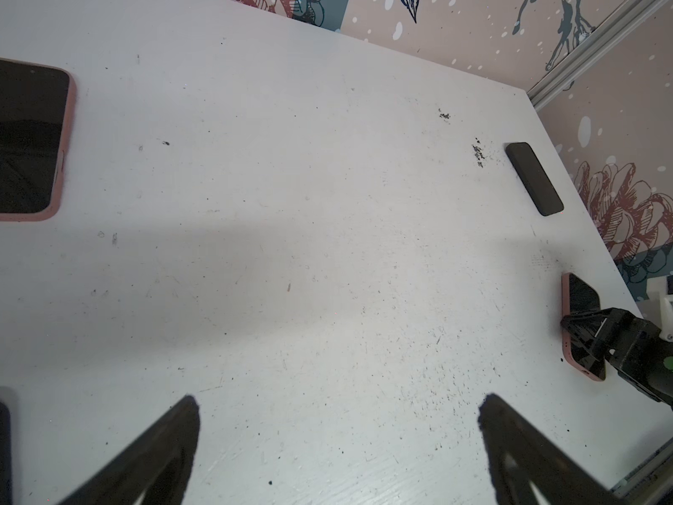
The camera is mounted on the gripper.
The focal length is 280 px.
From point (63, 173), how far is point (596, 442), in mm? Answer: Approximately 672 millimeters.
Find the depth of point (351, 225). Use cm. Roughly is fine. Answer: That's 35 centimeters.
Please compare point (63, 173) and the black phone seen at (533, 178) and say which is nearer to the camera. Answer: The closer one is point (63, 173).
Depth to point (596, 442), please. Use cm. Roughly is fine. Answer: Around 38 centimeters.
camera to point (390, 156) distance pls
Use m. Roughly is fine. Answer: I'd say 0.43 meters.
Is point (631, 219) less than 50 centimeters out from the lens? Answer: No
